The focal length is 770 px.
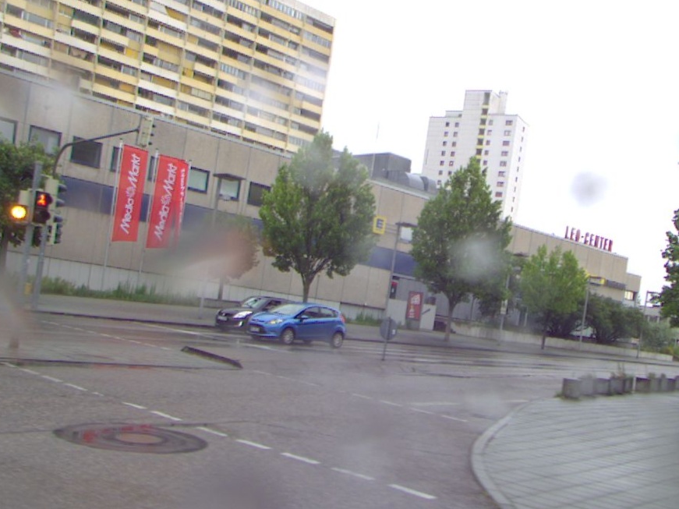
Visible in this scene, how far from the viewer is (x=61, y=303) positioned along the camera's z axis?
3171 centimetres

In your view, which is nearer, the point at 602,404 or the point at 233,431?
the point at 233,431

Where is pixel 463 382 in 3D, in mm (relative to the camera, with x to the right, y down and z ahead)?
(3297, 3255, 19956)

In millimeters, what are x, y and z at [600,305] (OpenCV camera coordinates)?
(23538, 4386, 67606)

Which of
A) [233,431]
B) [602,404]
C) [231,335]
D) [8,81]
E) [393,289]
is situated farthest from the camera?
[393,289]

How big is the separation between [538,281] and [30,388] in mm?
49011

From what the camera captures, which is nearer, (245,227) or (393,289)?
(245,227)

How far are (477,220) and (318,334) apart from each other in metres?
21.9

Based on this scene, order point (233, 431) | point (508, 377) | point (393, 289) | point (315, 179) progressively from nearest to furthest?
point (233, 431) < point (508, 377) < point (315, 179) < point (393, 289)

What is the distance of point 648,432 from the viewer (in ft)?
41.9

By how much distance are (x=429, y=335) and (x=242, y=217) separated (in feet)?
45.8

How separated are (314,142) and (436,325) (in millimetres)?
24309

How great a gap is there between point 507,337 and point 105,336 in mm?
44836

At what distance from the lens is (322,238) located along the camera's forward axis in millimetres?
39542

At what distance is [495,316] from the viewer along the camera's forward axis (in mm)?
59770

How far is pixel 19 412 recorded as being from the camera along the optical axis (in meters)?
8.19

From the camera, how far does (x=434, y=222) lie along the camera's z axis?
1840 inches

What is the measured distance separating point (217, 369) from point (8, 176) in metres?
27.5

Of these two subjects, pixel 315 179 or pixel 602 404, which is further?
pixel 315 179

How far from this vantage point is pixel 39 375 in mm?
11281

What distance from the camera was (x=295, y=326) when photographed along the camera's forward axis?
1030 inches

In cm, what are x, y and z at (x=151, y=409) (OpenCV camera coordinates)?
(-227, 183, 942)

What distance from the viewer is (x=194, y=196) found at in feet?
170
